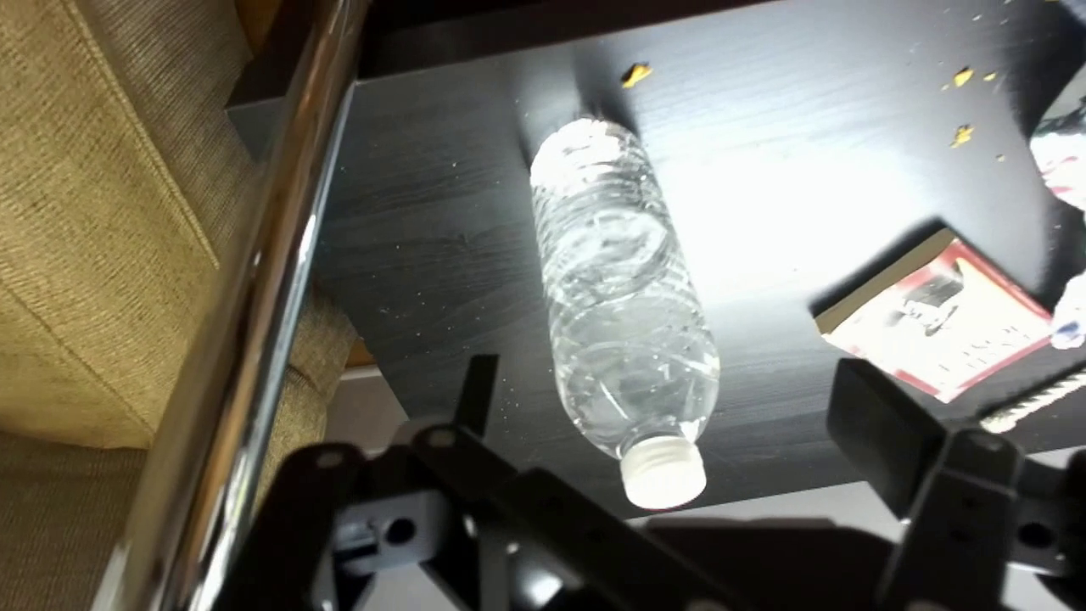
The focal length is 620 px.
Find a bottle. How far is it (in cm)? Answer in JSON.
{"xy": [631, 340], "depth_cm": 22.6}
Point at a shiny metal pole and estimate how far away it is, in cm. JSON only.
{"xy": [175, 550], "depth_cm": 13.0}
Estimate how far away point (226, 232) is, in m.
0.54
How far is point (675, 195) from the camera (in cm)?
36.1
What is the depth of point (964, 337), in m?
0.46
